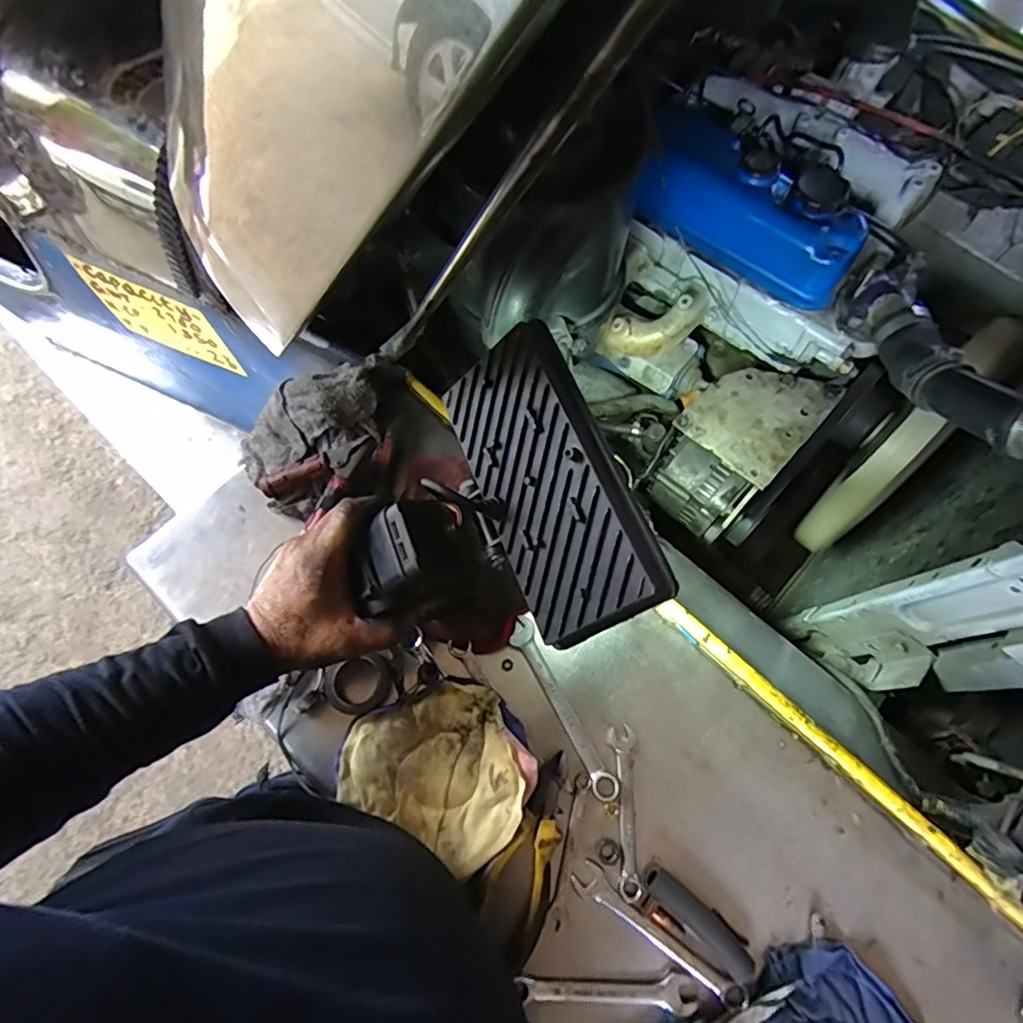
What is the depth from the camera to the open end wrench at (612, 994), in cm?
42.6
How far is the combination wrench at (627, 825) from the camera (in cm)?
46.9
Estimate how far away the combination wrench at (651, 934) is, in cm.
43.7
